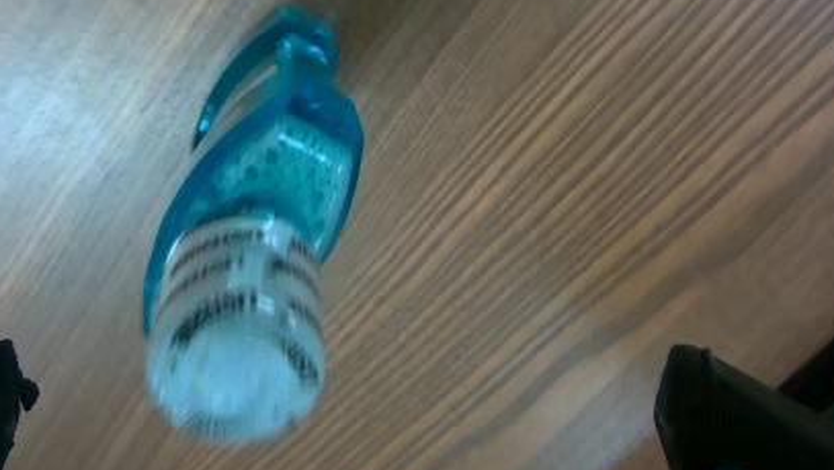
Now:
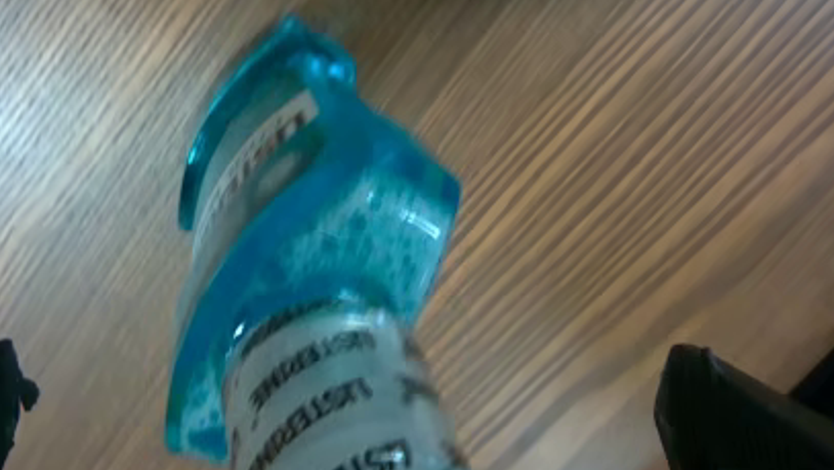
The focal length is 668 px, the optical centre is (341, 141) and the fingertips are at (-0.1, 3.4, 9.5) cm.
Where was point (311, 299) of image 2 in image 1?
[230, 210]
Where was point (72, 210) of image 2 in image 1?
[109, 172]
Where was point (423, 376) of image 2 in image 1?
[300, 260]
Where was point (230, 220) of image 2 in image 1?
[195, 161]
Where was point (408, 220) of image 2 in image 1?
[314, 156]
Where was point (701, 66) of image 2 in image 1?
[683, 47]
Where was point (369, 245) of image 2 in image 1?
[282, 173]
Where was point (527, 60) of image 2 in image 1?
[508, 42]
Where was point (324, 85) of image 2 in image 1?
[290, 58]
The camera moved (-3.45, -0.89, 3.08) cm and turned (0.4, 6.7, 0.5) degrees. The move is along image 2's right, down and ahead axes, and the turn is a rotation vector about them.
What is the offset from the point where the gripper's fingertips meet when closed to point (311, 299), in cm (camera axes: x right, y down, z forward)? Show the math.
Same point in image 1: (230, 210)
Lens distortion: small
Corrected for the turn = (230, 210) rotated by (-0.4, -6.7, -0.5) degrees = (148, 218)
Disparity in x = 148 - 311 = -163 px
Pixels from centre = 148 - 341 = -193 px
Depth = (focal length × move right - pixels from centre × move ahead) / disparity = (668 × (-3.45) - (-193) × 3.08) / (-163) = (-2304.6 - (-594.44)) / (-163) = -1710.16 / (-163) = 10.5 cm
Right of the camera = (x - centre x) × depth / focal length = (311 - 341) × 10.5 / 668 = -0.5 cm
Down from the camera = (y - centre y) × depth / focal length = (299 - 141) × 10.5 / 668 = 2.5 cm
Offset = (right, down, depth) - fingertips = (-0.5, 2.5, 10.5) - (-0.1, 3.4, 9.5) = (-0.4, -0.9, 1.0) cm
Would closing now pinch that exact spot? maybe
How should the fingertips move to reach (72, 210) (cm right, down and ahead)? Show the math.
Same point in image 1: (109, 172)
Lens distortion: small
Corrected for the turn = (109, 172) rotated by (-0.4, -6.7, -0.5) degrees = (18, 181)
Disparity in x = 18 - 72 = -54 px
Pixels from centre = 18 - 341 = -323 px
Depth = (focal length × move right - pixels from centre × move ahead) / disparity = (668 × (-3.45) - (-323) × 3.08) / (-54) = (-2304.6 - (-994.84)) / (-54) = -1309.76 / (-54) = 24.3 cm
Right of the camera = (x - centre x) × depth / focal length = (72 - 341) × 24.3 / 668 = -9.8 cm
Down from the camera = (y - centre y) × depth / focal length = (210 - 141) × 24.3 / 668 = 2.5 cm
Offset = (right, down, depth) - fingertips = (-9.8, 2.5, 24.3) - (-0.1, 3.4, 9.5) = (-9.7, -0.9, 14.8) cm
Would closing now pinch that exact spot? no
